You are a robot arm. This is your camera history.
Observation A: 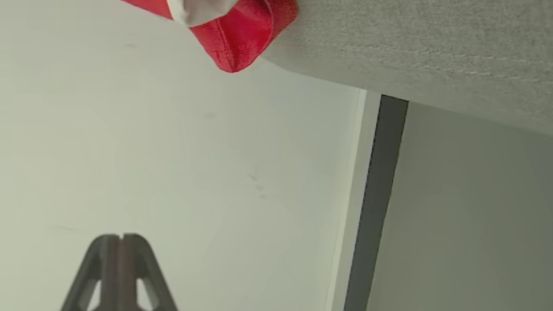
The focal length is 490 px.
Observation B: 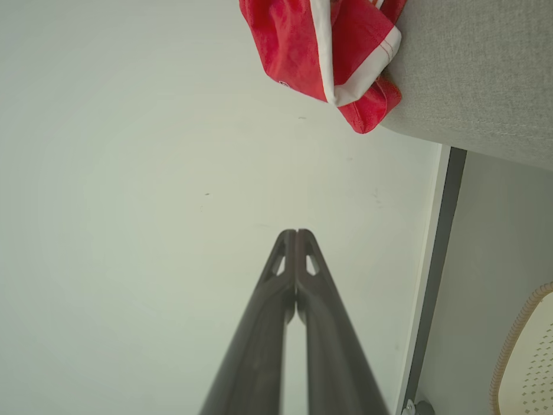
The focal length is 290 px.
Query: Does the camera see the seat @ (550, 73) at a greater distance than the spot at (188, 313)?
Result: No.
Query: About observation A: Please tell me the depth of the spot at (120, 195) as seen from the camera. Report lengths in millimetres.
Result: 630
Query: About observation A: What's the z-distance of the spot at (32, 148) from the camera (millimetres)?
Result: 569
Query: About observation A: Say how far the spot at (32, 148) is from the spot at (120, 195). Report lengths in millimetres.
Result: 131
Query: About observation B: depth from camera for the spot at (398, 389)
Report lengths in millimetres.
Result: 900
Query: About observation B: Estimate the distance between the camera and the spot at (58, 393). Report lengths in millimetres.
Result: 860
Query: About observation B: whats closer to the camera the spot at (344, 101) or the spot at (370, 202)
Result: spot at (344, 101)
